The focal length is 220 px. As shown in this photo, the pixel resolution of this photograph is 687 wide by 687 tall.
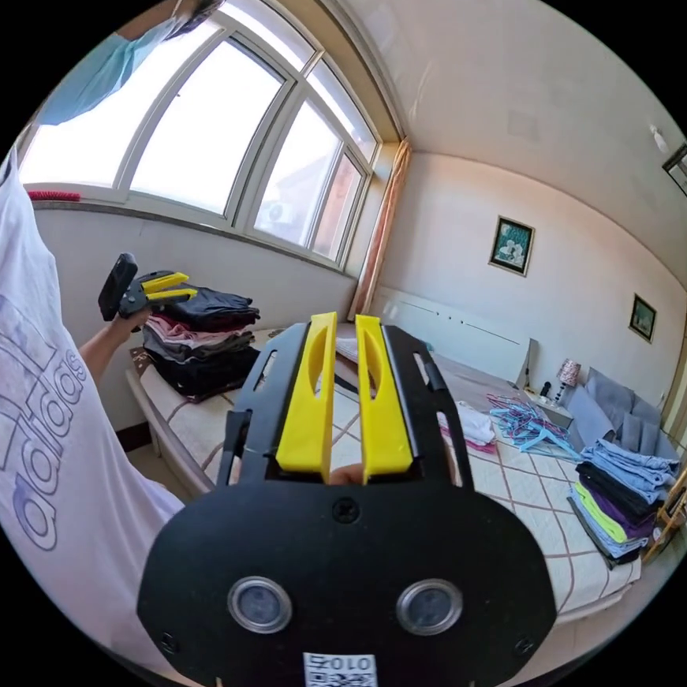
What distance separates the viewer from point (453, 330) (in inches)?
84.85

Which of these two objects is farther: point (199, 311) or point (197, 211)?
point (197, 211)

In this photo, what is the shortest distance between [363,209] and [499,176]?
168.9cm

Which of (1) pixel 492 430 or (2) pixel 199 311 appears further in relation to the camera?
(1) pixel 492 430

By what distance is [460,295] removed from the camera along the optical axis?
2121mm

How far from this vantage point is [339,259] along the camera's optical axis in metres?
2.296

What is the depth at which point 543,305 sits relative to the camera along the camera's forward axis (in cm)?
172.0

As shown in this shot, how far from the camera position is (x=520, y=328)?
1.857 m

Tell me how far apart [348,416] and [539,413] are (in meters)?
1.084

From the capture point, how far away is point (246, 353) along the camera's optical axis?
676mm

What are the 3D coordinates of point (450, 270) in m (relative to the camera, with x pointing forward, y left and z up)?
(2.134, -1.149, 0.783)

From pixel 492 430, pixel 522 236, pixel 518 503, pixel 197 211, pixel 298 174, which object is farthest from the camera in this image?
pixel 522 236

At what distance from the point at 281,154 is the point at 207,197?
588 mm

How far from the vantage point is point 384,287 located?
96.61 inches

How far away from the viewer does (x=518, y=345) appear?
184.4 centimetres

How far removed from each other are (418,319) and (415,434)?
94.88 inches

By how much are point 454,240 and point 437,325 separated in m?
0.964

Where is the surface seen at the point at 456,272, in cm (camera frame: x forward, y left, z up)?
(211.0, -120.3, 76.3)

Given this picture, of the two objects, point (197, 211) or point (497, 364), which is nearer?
point (197, 211)

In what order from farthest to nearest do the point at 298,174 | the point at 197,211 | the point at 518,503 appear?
the point at 298,174
the point at 197,211
the point at 518,503

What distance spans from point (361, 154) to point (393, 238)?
0.998m

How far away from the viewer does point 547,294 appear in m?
1.682

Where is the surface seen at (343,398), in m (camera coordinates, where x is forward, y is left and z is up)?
(0.801, 0.001, -0.203)
